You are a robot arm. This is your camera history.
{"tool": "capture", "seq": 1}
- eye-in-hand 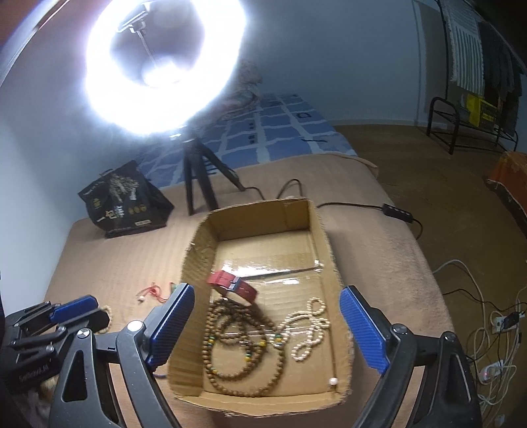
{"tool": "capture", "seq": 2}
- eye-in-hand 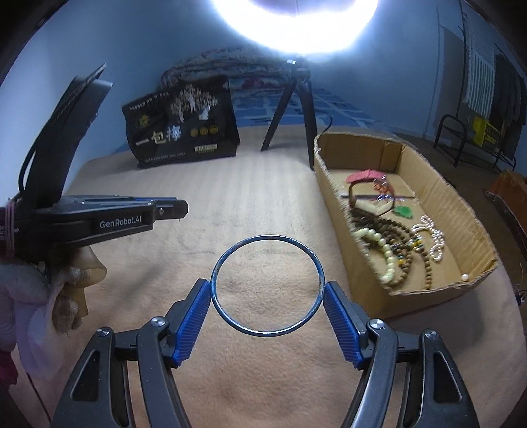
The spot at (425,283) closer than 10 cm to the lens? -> no
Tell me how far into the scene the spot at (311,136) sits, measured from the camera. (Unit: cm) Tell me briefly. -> Around 30.9 cm.
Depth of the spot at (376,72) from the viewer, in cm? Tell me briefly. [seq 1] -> About 105.8 cm.
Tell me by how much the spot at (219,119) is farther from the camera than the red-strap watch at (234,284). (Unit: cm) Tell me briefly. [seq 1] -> My estimate is 72.1 cm.
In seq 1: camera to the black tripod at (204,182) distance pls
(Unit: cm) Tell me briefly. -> 32.0 cm or so.
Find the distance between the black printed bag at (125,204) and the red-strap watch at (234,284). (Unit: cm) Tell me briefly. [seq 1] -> I'd say 34.8 cm.
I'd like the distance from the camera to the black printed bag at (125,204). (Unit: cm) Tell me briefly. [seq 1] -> The black printed bag at (125,204) sits about 37.9 cm away.
